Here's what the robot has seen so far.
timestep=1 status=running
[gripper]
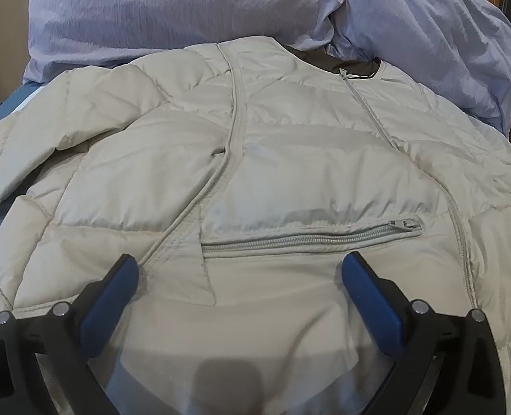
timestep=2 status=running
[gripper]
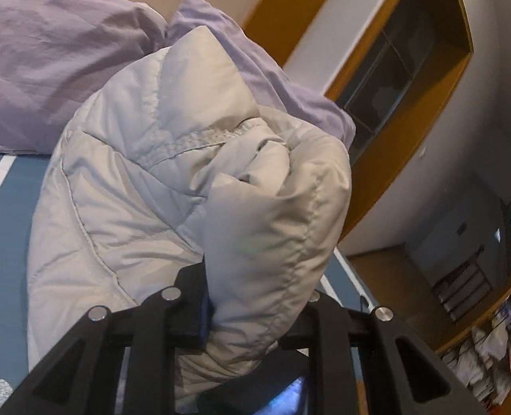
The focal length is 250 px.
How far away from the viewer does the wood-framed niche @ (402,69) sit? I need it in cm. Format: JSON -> {"estimate_cm": 117.0}
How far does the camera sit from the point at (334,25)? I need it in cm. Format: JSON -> {"estimate_cm": 53.3}
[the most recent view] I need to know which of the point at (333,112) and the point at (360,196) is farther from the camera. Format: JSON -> {"estimate": "point at (360,196)"}
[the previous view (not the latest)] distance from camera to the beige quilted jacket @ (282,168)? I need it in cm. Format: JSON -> {"estimate_cm": 13.0}
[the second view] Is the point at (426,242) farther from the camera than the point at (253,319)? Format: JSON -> {"estimate": true}
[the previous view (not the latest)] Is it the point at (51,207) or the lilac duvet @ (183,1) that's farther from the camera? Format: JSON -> {"estimate": "lilac duvet @ (183,1)"}
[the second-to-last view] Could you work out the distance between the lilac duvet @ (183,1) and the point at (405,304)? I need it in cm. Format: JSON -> {"estimate_cm": 39.5}
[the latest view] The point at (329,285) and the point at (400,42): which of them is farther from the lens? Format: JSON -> {"estimate": "point at (400,42)"}
